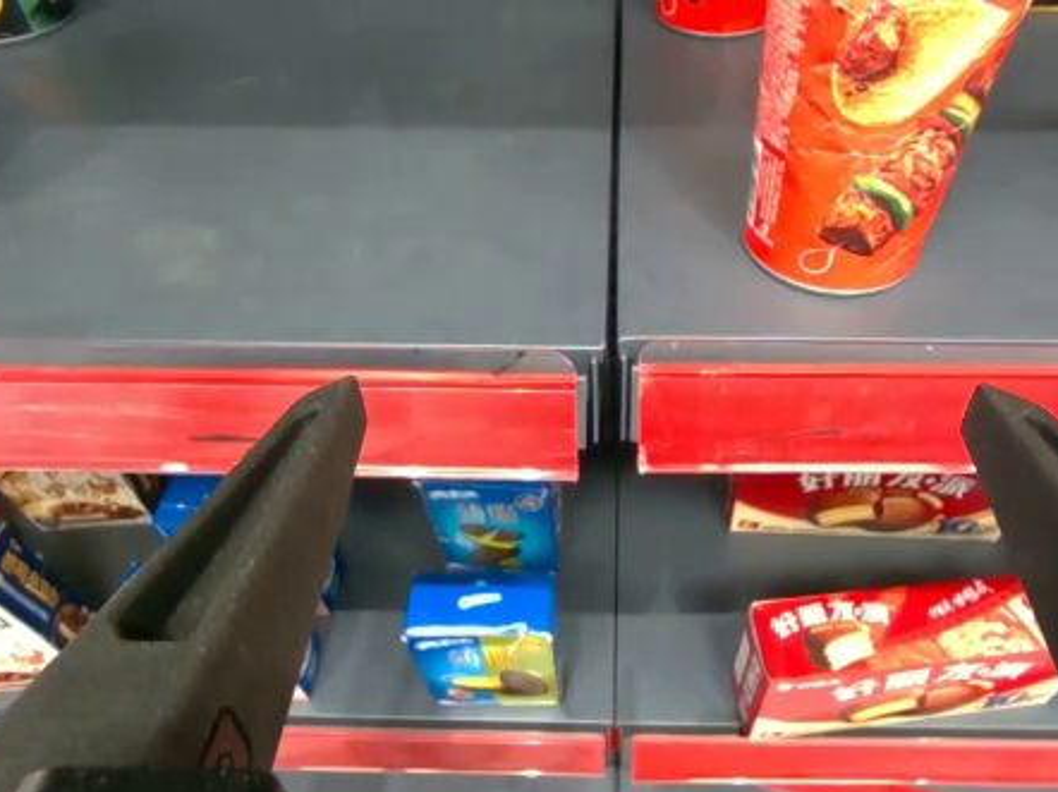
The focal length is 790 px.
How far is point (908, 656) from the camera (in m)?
0.504
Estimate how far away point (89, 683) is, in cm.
7.1
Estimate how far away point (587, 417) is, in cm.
27.7
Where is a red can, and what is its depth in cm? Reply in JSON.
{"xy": [870, 144], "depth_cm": 23.6}
